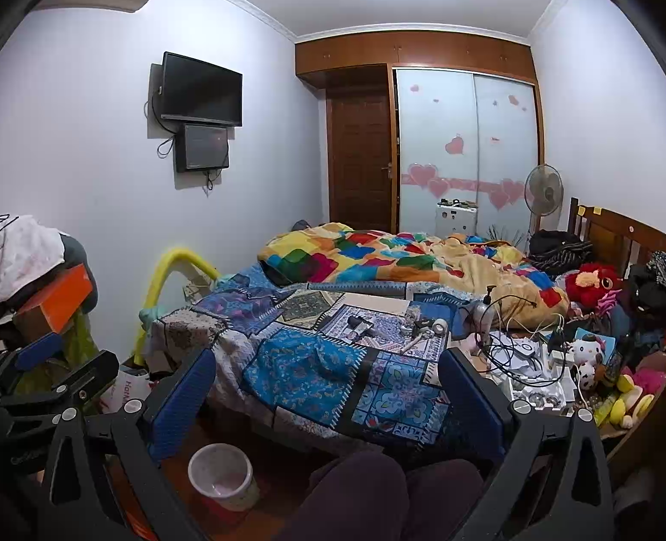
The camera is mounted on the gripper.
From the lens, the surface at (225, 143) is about 145.0 centimeters away.
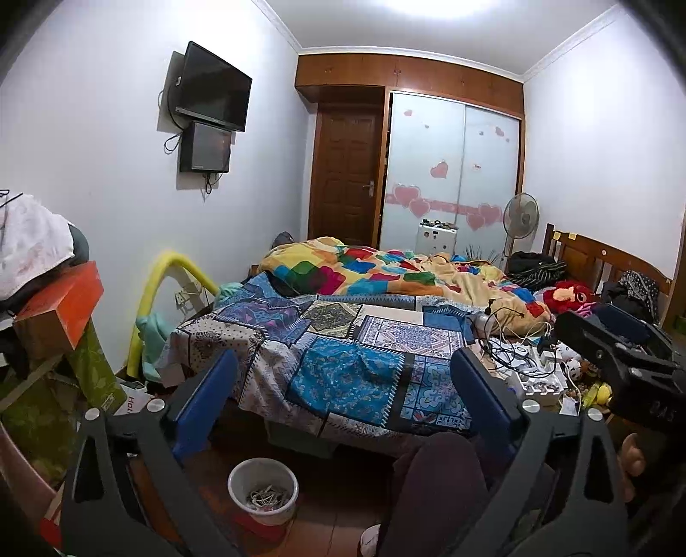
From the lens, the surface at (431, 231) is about 216.5 centimeters away.
